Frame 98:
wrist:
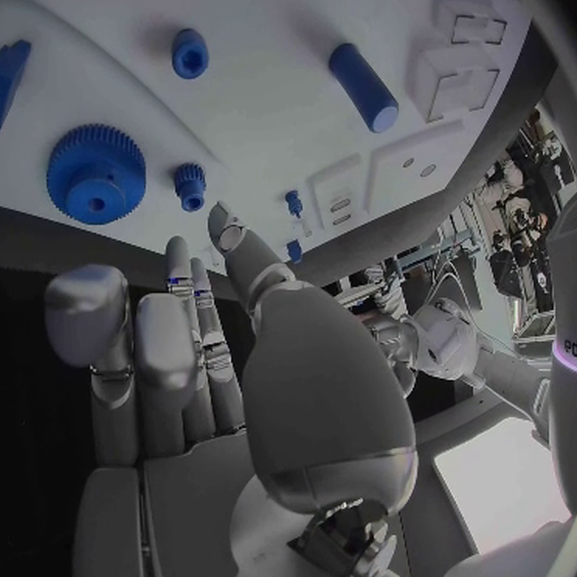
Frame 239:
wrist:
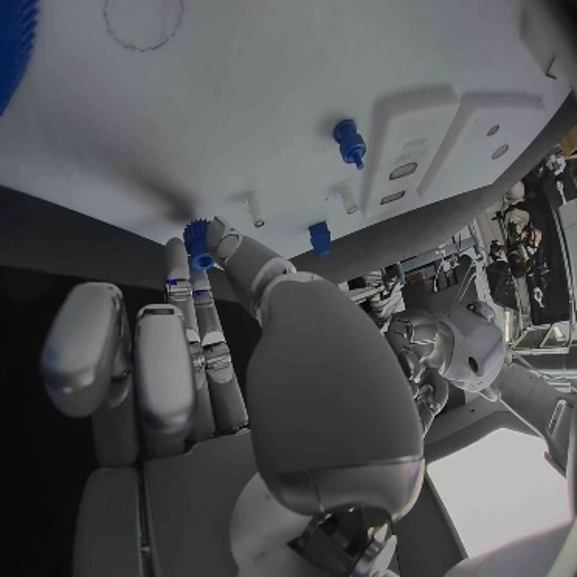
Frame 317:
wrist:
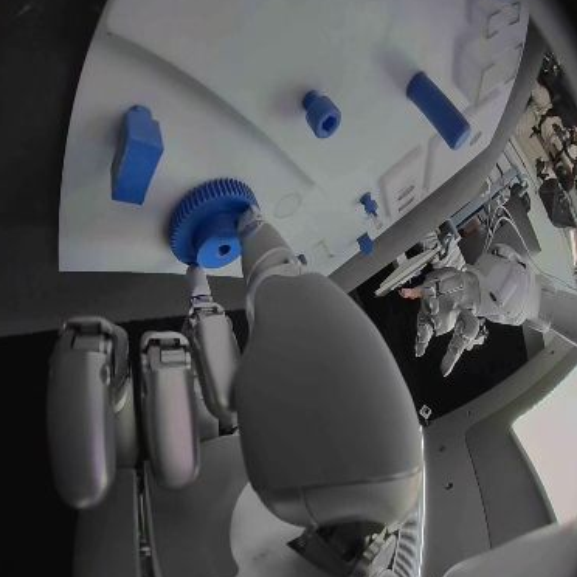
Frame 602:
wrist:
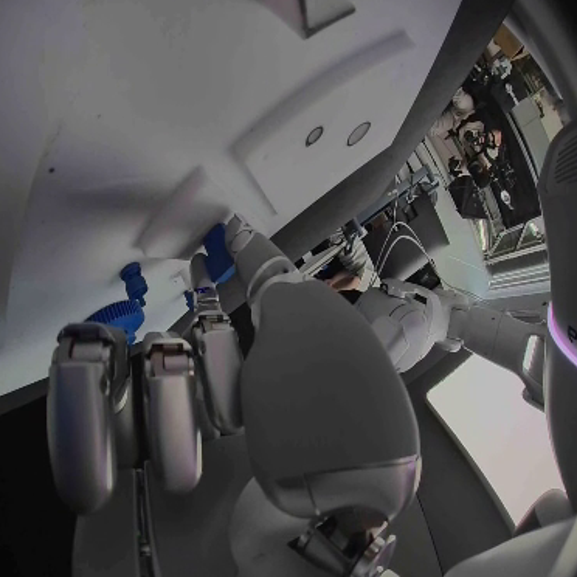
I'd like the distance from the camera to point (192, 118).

~6.2cm

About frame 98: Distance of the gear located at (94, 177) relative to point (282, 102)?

~10.5cm

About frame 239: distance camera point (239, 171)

~11.0cm

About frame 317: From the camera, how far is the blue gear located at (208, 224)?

~10.7cm

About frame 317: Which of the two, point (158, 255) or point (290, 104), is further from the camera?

Point (158, 255)

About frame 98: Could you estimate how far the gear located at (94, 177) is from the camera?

~6.8cm

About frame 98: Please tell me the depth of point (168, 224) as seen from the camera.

~15.9cm

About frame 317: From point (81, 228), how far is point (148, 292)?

~9.1cm

